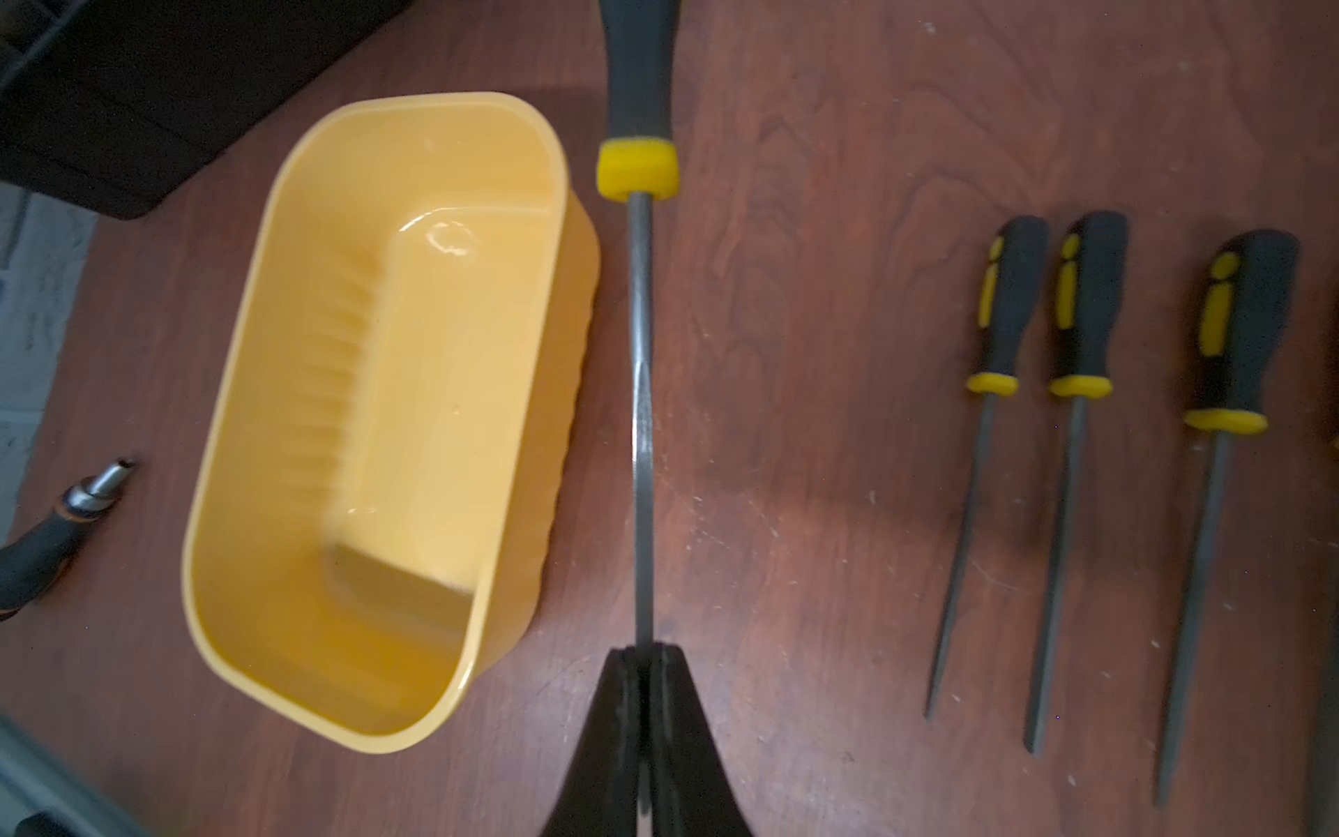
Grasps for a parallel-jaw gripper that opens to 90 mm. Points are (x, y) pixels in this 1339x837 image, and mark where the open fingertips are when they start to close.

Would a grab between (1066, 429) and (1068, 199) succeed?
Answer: Yes

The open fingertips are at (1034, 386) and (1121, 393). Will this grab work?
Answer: Yes

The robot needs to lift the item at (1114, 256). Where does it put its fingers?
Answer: [[1087, 202], [1087, 426]]

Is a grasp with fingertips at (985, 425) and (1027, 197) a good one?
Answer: Yes

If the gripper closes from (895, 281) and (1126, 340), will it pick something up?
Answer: No

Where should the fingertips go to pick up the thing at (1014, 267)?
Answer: [[985, 415], [1018, 206]]

